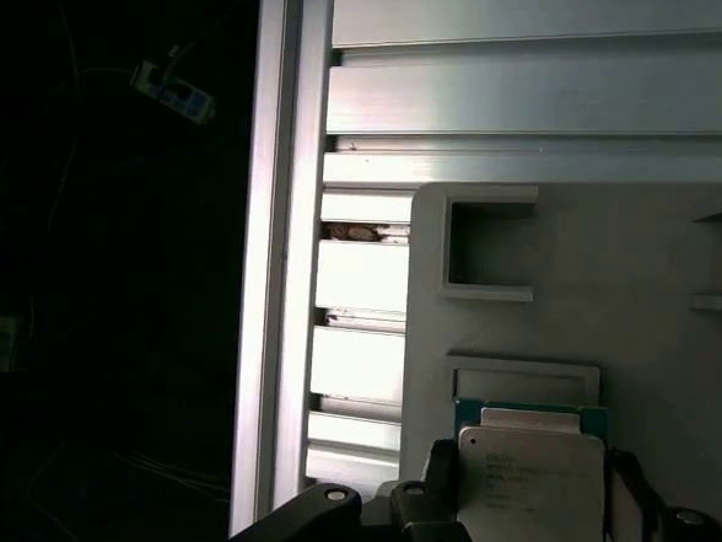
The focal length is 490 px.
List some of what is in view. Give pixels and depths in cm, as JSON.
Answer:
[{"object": "cpu", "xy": [533, 487], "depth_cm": 15.3}, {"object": "ribbed metal table", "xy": [522, 101], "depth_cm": 20.3}, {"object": "grey tray", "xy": [657, 261], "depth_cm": 18.4}]

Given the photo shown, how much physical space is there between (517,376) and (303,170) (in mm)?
129

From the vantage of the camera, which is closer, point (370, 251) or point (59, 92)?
point (370, 251)

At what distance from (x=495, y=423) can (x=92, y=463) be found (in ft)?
4.240

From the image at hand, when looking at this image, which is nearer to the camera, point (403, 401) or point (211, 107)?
point (403, 401)

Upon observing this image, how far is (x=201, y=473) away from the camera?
1095mm

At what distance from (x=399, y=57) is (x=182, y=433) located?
1091mm

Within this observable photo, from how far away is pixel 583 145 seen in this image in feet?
0.646

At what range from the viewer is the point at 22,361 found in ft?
3.986

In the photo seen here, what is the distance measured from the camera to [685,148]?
0.188 m

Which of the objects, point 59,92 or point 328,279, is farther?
point 59,92

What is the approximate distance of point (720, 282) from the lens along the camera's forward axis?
179mm

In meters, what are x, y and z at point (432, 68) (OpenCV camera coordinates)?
(0.031, -0.088, 0.213)

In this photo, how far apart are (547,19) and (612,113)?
0.157 feet

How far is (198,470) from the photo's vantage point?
1.096 meters

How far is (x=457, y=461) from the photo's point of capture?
158 mm

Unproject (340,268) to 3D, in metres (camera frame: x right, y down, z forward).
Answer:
(-0.009, -0.001, 0.221)

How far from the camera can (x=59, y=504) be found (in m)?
1.190
